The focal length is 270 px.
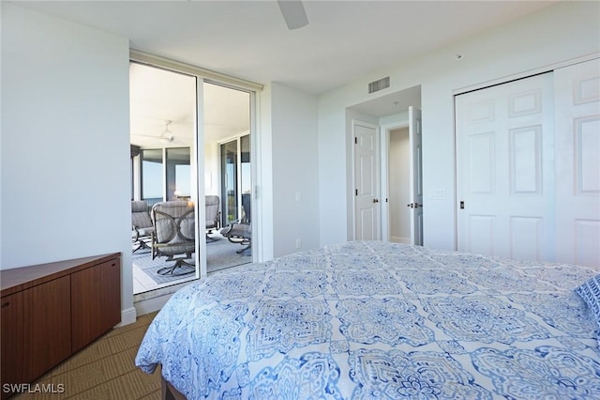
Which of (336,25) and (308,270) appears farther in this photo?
(336,25)

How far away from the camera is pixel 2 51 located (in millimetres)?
1926

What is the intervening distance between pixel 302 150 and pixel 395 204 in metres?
2.71

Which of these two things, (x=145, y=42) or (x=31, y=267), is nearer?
(x=31, y=267)

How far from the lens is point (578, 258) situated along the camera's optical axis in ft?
6.89

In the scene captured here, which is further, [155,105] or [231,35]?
[155,105]

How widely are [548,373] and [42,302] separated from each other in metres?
2.49

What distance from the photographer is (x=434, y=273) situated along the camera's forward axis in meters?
1.31

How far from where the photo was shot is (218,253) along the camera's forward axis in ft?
13.1

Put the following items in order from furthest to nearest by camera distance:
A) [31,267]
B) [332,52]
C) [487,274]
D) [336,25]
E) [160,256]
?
[160,256]
[332,52]
[336,25]
[31,267]
[487,274]

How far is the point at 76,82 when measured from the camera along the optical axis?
2203mm

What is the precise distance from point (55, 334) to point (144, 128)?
2.69 meters

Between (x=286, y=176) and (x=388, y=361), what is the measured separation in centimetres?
317

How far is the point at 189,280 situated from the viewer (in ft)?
10.4

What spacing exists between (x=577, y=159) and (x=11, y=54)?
14.2 ft

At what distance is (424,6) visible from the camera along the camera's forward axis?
2.16m

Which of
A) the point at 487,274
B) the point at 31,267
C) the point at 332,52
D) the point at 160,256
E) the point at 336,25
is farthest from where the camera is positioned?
the point at 160,256

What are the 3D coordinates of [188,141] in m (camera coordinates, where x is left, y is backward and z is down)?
(1.42, -3.44, -0.75)

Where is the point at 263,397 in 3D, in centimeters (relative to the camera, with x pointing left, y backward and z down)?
(10, -71, 52)

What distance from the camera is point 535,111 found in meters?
2.33

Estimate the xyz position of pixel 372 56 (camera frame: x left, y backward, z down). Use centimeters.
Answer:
(-80, -298, -158)

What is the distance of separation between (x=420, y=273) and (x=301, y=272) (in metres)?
0.59

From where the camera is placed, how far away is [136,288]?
2959mm
